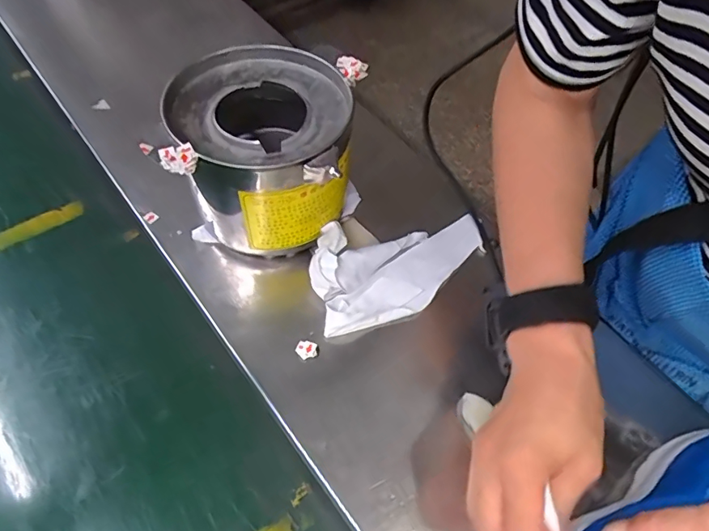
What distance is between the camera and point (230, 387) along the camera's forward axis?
0.393m

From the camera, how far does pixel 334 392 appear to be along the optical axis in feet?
1.225

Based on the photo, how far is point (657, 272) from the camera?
0.392 meters

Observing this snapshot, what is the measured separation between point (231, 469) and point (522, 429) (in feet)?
0.699

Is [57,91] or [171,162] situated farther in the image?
[57,91]

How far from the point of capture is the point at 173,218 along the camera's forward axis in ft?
1.462

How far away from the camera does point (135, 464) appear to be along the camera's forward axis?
35.8 cm

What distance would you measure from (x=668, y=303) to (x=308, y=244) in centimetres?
29.8

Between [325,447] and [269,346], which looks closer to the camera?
[325,447]

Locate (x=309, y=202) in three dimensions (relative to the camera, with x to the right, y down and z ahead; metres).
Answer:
(-0.035, -0.048, 0.379)

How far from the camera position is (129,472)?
354 millimetres

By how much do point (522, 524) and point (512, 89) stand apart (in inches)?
10.49

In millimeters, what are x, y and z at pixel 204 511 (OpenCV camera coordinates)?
(-105, 172, 342)

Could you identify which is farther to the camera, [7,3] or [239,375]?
[7,3]

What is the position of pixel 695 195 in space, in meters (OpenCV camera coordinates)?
(0.243, -0.050, 0.349)

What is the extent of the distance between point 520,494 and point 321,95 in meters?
0.320

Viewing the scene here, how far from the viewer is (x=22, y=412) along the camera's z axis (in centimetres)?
37.0

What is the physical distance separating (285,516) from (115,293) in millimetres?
236

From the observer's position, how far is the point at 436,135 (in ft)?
5.133

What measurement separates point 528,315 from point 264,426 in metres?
0.214

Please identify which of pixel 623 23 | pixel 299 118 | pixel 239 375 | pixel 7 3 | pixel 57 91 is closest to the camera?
pixel 623 23

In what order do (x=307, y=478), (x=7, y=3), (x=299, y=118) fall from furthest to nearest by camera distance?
(x=7, y=3) → (x=299, y=118) → (x=307, y=478)

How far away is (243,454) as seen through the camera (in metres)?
0.366
